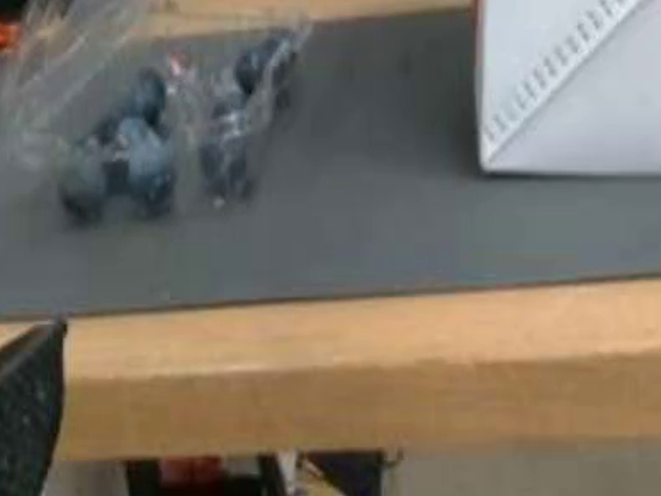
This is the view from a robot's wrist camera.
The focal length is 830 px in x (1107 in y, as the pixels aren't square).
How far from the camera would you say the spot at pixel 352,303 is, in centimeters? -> 26.2 cm
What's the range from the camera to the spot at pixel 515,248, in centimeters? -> 27.9 cm
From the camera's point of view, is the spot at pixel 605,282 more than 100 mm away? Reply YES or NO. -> YES
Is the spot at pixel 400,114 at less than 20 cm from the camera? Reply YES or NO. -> NO
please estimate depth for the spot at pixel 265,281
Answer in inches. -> 10.9 in
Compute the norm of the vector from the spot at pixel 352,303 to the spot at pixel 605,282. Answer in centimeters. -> 7.9 cm
